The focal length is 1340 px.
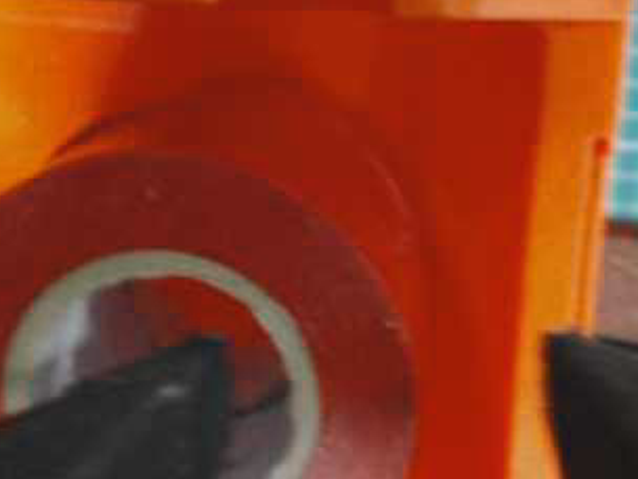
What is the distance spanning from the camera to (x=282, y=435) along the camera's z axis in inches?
6.17

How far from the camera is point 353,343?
0.486 feet

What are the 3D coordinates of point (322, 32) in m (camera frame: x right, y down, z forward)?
(0.001, -0.032, 0.207)

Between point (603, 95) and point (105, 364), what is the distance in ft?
0.242

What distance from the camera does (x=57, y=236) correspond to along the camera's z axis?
150 mm

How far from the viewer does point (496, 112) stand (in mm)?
190

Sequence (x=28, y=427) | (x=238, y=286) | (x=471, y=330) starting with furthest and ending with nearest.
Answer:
(x=471, y=330) → (x=238, y=286) → (x=28, y=427)

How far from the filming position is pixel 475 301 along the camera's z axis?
197mm

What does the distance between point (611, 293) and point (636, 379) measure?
12.6cm

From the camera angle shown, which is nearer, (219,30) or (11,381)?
(11,381)

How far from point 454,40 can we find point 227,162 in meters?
0.060

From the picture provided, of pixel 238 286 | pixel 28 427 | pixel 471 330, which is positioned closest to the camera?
pixel 28 427

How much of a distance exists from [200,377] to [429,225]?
66mm

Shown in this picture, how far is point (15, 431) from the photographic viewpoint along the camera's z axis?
12.1 centimetres

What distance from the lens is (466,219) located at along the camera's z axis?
0.197 metres

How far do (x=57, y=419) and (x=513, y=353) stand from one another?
8.4 centimetres

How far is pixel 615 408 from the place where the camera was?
0.126 metres

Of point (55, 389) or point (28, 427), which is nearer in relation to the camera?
point (28, 427)

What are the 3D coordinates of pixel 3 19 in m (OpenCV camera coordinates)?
(-0.050, -0.034, 0.216)

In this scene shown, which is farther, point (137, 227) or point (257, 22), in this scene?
point (257, 22)

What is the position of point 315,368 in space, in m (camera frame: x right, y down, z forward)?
(0.000, 0.014, 0.149)

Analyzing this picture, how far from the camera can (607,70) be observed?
17.6cm
